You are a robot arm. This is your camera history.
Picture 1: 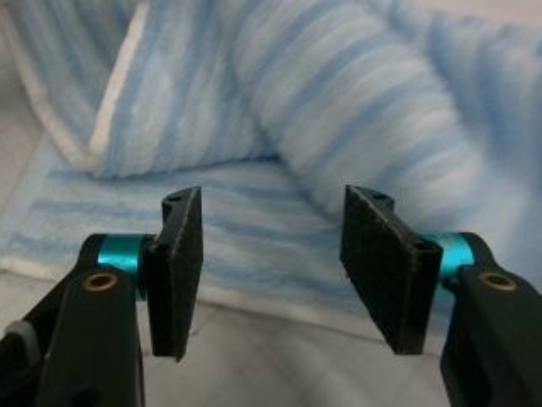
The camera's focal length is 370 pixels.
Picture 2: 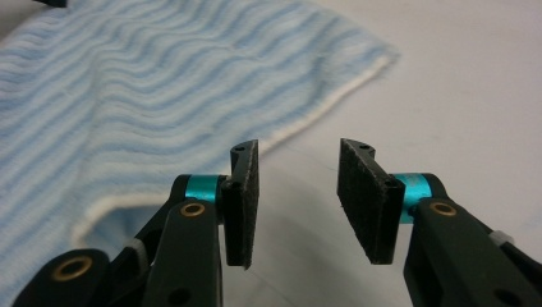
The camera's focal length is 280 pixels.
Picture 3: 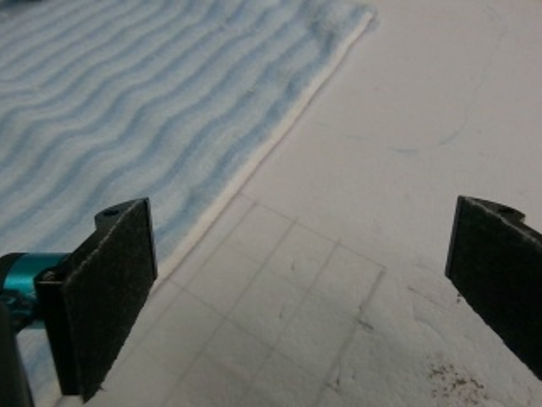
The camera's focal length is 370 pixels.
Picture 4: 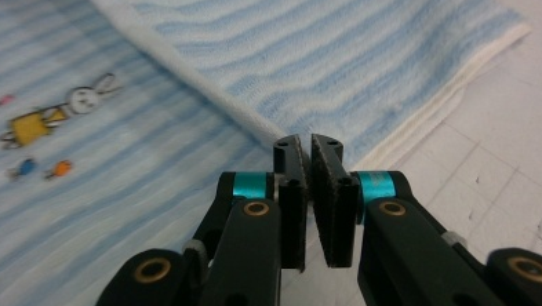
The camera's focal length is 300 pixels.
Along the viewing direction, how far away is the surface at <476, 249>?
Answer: It's 12.0 cm away.
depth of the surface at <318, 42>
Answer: I'd estimate 18.3 cm.
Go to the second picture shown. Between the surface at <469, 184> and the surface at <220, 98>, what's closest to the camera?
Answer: It's the surface at <469, 184>.
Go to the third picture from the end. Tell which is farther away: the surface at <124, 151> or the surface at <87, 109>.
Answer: The surface at <87, 109> is more distant.
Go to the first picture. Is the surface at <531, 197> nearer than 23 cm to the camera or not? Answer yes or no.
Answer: yes
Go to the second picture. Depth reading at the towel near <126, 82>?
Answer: It's roughly 18.5 cm from the lens.
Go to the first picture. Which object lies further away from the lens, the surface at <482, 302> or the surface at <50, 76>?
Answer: Farther: the surface at <50, 76>
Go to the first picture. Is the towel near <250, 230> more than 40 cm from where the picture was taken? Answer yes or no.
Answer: no
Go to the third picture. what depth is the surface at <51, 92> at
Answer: Roughly 20.8 cm.
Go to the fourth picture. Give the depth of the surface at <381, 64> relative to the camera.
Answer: Roughly 17.4 cm from the viewpoint.
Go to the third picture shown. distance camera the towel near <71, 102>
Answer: That's 20.2 cm.
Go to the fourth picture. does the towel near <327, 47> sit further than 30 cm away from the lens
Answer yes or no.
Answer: no
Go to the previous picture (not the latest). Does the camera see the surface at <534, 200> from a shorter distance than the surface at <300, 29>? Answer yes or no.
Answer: yes
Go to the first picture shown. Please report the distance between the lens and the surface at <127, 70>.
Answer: It's about 15.2 cm away.
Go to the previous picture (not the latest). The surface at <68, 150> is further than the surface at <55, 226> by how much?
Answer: Approximately 2.7 cm.
